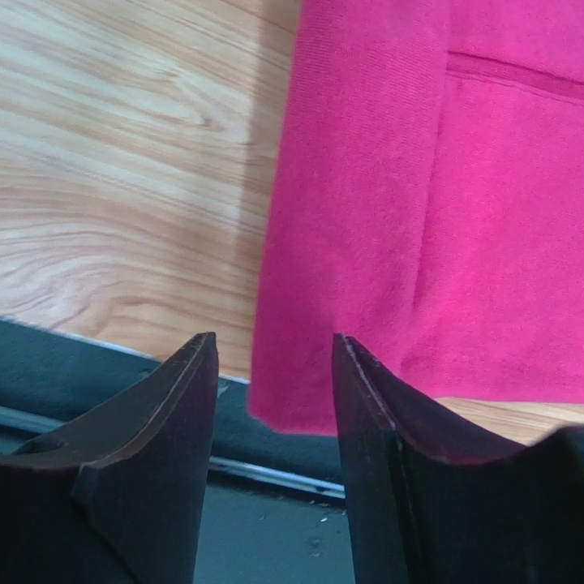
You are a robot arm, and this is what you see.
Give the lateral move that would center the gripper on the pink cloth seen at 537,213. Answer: 9.6 cm to the right, roughly.
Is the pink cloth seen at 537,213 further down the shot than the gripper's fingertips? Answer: No.
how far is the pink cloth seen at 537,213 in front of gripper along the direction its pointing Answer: 6.2 cm more.
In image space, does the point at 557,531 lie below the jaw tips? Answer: Yes.
